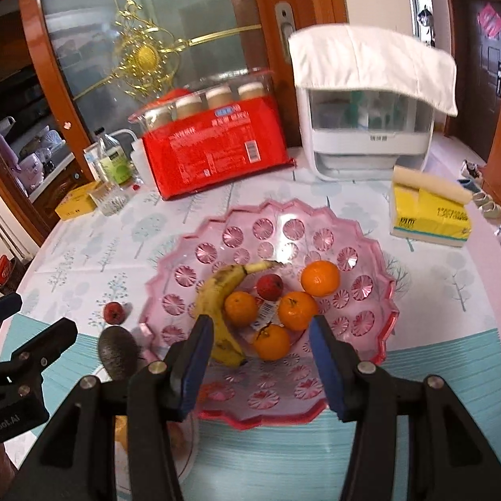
Prompt: Would a photo of the apple @ [270, 287] taken from the same distance as one of the red package @ [207, 148] show it smaller?
Response: yes

Prompt: If x were measured rightward from the left edge, which of the yellow tissue pack @ [420, 215] and the image centre would have the higher x, the object or the centre?
Response: the object

Prompt: To shrink the gap between the banana @ [225, 280] and the yellow tissue pack @ [420, 215], which way in the picture should the banana @ [225, 280] be slid, left or right?
Response: right

